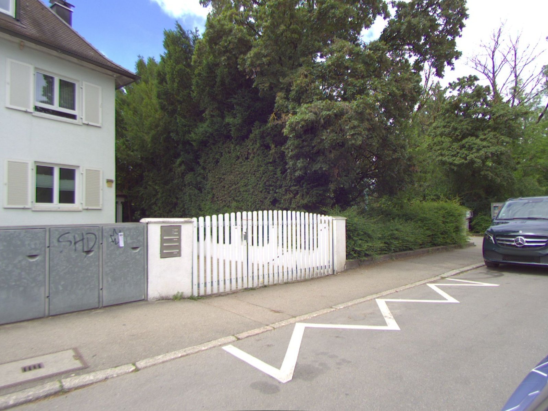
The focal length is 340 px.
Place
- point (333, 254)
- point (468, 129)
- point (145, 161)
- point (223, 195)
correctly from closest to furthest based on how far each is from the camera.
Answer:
point (333, 254), point (223, 195), point (145, 161), point (468, 129)

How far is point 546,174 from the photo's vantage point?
25.4 meters

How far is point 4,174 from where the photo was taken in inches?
391

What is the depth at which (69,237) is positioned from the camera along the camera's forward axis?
478 centimetres

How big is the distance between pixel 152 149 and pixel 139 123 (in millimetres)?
1646

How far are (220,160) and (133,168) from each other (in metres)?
10.1

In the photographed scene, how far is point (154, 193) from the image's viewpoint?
17.9 metres

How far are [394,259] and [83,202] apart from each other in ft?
33.9

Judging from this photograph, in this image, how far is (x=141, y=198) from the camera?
18413 mm

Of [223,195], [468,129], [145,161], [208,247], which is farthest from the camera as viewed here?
[468,129]

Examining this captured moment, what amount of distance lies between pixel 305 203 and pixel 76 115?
838 centimetres

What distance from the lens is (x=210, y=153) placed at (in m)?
13.2

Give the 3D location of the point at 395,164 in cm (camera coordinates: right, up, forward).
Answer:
(351, 115, 988)

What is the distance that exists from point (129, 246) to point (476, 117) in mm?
24002

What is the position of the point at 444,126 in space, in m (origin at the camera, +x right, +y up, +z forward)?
(10.44, 4.65, 20.92)

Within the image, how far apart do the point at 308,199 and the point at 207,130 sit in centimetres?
498

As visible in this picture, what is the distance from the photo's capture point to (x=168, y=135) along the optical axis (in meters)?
16.4

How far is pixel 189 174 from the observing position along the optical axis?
1555 centimetres

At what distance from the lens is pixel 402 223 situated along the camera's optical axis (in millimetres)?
11063

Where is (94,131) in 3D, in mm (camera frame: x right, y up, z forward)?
(-6477, 2558, 12140)

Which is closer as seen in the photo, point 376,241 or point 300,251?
point 300,251

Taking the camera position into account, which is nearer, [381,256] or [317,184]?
[381,256]

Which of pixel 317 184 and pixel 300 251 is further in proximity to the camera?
pixel 317 184
